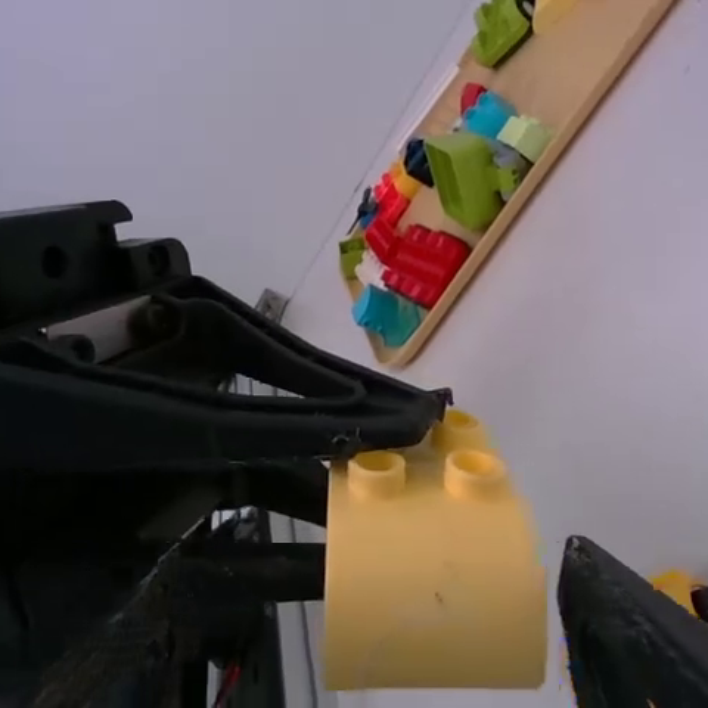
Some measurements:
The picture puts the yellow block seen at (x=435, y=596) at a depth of 8.0 cm.
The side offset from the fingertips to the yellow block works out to 0.8 cm to the right.
